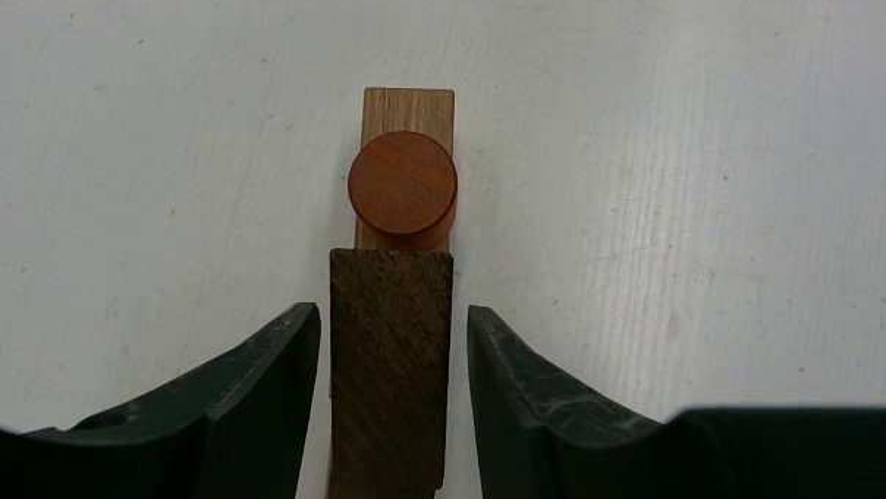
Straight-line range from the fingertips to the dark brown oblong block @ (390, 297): 1.3 centimetres.
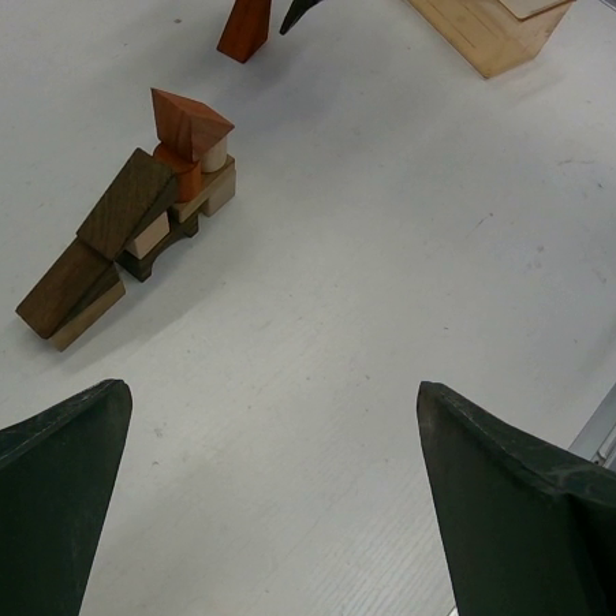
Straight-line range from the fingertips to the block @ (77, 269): 22.0 centimetres.
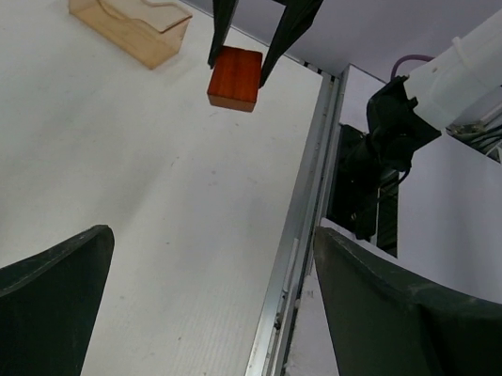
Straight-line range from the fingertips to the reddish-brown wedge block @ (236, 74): 12.4 centimetres.
